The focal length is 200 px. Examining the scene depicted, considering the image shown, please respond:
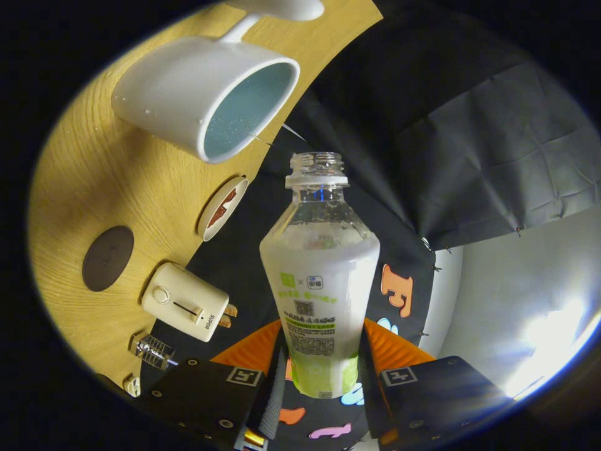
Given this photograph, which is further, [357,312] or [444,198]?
[444,198]

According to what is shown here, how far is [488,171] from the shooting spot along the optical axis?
697 mm

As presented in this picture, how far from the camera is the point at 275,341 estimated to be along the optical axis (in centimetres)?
10.4

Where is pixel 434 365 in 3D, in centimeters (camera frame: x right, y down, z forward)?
(5.6, 7.0, 5.3)

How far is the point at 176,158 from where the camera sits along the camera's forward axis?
0.193 metres

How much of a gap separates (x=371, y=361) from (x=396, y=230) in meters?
1.213

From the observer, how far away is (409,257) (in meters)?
1.136

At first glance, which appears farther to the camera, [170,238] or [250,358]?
[170,238]

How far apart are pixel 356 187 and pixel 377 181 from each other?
12.6 cm

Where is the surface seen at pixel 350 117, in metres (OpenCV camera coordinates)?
(0.210, -0.573, 0.801)

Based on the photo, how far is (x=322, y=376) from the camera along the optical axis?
0.327 feet

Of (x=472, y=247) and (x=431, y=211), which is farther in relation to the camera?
(x=472, y=247)

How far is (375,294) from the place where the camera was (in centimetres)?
86.1

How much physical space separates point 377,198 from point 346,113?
572 mm

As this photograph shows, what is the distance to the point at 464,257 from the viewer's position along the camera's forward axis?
2.097 metres

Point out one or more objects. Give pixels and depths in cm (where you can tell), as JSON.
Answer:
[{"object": "white cup", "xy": [206, 94]}, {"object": "dark round coaster", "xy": [107, 258]}, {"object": "bottle", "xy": [320, 275], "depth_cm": 7.8}, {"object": "cream toaster", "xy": [184, 301], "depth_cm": 27.3}]

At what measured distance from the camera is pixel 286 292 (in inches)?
3.43

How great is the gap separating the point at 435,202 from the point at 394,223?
30.0cm
